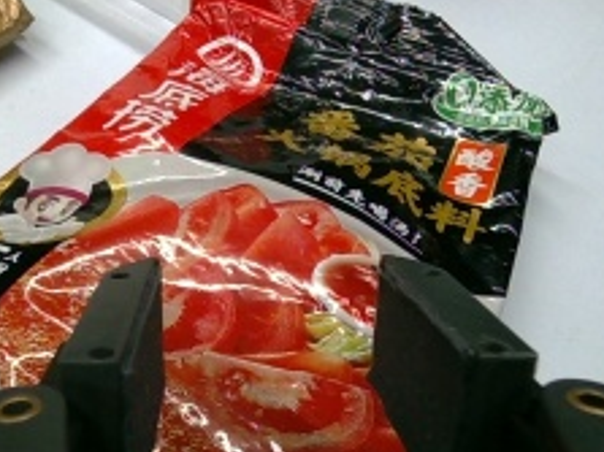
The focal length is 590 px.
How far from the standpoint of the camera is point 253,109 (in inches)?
8.14

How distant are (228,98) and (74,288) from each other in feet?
0.332

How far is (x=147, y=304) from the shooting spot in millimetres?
83

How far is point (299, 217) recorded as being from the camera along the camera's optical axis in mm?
158

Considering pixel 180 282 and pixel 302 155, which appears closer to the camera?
pixel 180 282

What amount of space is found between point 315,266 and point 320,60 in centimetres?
10.9

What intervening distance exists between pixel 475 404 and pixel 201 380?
0.201 feet

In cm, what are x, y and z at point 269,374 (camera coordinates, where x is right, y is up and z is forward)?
(-0.7, -3.2, 12.4)

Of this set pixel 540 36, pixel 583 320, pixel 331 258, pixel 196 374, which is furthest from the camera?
pixel 540 36

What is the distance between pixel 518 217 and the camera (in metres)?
0.191

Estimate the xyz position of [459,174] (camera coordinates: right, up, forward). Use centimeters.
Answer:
(5.1, 1.7, 20.6)

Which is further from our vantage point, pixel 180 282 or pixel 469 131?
pixel 469 131

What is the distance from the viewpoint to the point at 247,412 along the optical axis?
4.53 inches

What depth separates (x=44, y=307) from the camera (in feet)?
0.388

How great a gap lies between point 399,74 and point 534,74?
114 millimetres

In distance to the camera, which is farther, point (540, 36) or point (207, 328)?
point (540, 36)

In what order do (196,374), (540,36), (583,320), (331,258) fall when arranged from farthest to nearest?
1. (540,36)
2. (583,320)
3. (331,258)
4. (196,374)

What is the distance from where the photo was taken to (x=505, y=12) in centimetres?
35.4

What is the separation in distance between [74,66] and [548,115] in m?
0.191

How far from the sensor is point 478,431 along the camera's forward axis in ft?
0.242

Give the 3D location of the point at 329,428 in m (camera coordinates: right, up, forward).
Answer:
(0.005, -0.041, 0.119)

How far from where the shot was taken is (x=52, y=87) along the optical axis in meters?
0.239

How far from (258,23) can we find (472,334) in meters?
0.188
